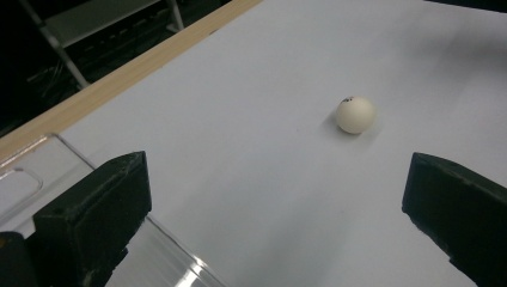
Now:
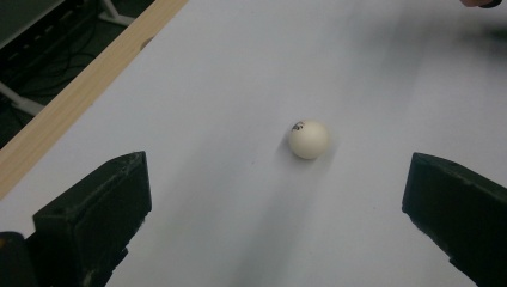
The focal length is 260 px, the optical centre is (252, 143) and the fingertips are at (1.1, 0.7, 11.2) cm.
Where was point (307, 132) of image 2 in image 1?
[355, 106]
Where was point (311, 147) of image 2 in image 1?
[357, 119]
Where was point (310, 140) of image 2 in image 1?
[357, 113]
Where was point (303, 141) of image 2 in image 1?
[350, 112]
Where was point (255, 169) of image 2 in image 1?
[299, 135]
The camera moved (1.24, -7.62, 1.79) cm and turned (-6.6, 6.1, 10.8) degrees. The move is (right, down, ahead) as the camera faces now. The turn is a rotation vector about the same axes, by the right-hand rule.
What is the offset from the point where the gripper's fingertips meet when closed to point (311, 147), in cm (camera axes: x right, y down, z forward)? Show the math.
In image 1: (357, 119)
Lens distortion: small
With the camera's turn undone = (357, 119) rotated by (6.6, -6.1, -10.8) degrees = (319, 73)
Shift in y = 73 − 147 = -74 px
Pixels from centre = 73 − 143 = -70 px
Depth = (focal length × move down − pixels from centre × move ahead) / shift = (260 × (-7.62) − (-70) × 1.79) / (-74) = (-1981.2 − (-125.3)) / (-74) = -1855.9 / (-74) = 25.1 cm
Right of the camera = (x − centre x) × depth / focal length = (311 − 252) × 25.1 / 260 = 5.7 cm
Down from the camera = (y − centre y) × depth / focal length = (147 − 143) × 25.1 / 260 = 0.4 cm
Offset = (right, down, depth) − fingertips = (5.7, 0.4, 25.1) − (1.1, 0.7, 11.2) = (4.6, -0.3, 13.9) cm
If I closed now, would that point be between the fingertips? no
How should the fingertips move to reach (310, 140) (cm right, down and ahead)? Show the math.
In image 1: (357, 113)
Lens distortion: small
With the camera's turn undone = (357, 113) rotated by (6.6, -6.1, -10.8) degrees = (318, 67)
Shift in y = 67 − 140 = -73 px
Pixels from centre = 67 − 143 = -76 px
Depth = (focal length × move down − pixels from centre × move ahead) / shift = (260 × (-7.62) − (-76) × 1.79) / (-73) = (-1981.2 − (-136.04)) / (-73) = -1845.16 / (-73) = 25.3 cm
Right of the camera = (x − centre x) × depth / focal length = (310 − 252) × 25.3 / 260 = 5.6 cm
Down from the camera = (y − centre y) × depth / focal length = (140 − 143) × 25.3 / 260 = -0.3 cm
Offset = (right, down, depth) − fingertips = (5.6, -0.3, 25.3) − (1.1, 0.7, 11.2) = (4.5, -1.0, 14.1) cm
If I closed now, would that point be between the fingertips? no
